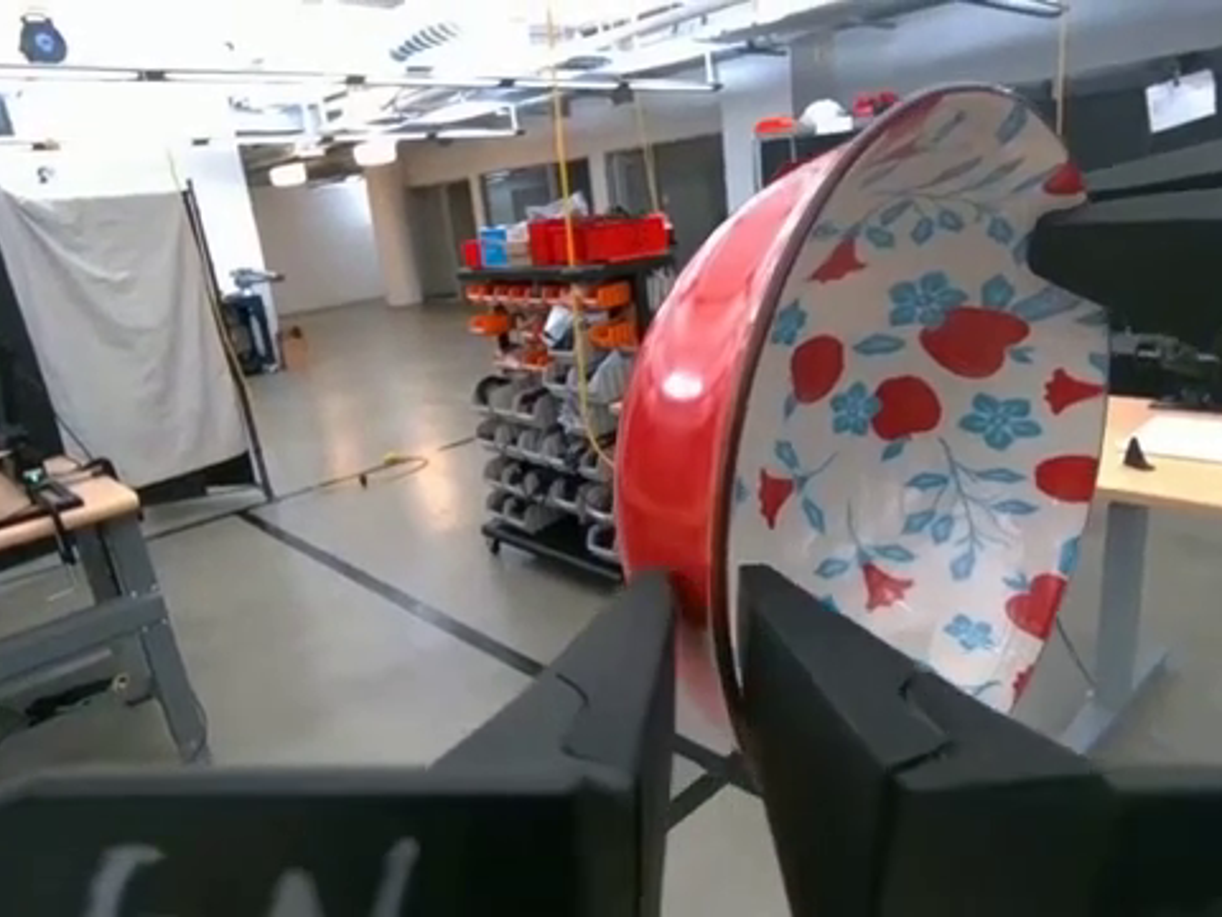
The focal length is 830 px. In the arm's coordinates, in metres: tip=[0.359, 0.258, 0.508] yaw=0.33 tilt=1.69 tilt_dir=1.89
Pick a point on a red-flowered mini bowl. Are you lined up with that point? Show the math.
Red-flowered mini bowl: pixel (864, 434)
Where the gripper would land if lowered straight down: (711, 610)
Gap right in the image ≈ 0.037 m
Gap up in the image ≈ 0.061 m
Image right, in the arm's axes = (cos(yaw), sin(yaw)) = (cos(0.33), sin(0.33)) = (0.946, 0.324)
Image up, in the arm's axes = (-sin(yaw), cos(yaw)) = (-0.324, 0.946)
Move = gap right * image right + gap up * image up = 0.037 * (0.946, 0.324) + 0.061 * (-0.324, 0.946) = (0.015, 0.070) m
Goal = tip + move = (0.359, 0.258) + (0.015, 0.070) = (0.374, 0.328) m
Distance to move = sqrt(0.015^2 + 0.070^2) = 0.072 m
Lined up (within 0.02 m)? 0.072 >= 0.02, so no
